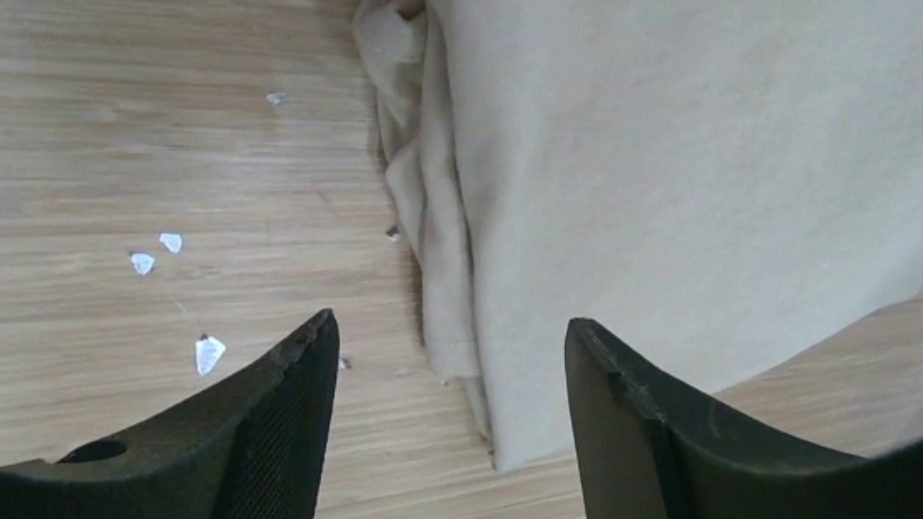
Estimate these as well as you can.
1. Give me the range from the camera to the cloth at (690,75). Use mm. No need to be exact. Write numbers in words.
One hundred ninety-eight millimetres.
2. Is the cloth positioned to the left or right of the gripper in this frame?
Right.
